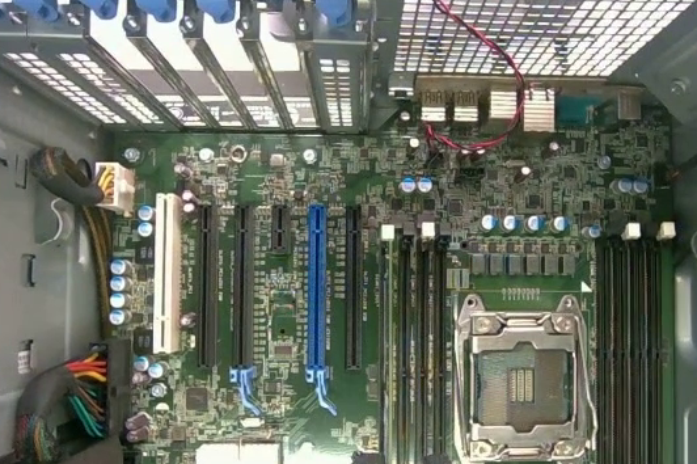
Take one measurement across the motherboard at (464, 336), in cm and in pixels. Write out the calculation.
True span ≈ 30.7 cm
Endpoints: (133, 347), (671, 330)
Apparent span = √((671 − 133)² + (347 − 330)²) = 538 px
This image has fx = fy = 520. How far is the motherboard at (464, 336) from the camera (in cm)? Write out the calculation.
Depth = focal length × true span / apparent span = 520 × 30.7 / 538 = 29.7 cm
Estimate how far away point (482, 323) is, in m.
0.291
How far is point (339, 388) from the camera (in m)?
0.291
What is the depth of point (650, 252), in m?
0.295
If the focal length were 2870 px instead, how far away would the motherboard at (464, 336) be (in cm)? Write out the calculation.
Depth = focal length × true span / apparent span = 2870 × 30.7 / 538 = 163.8 cm
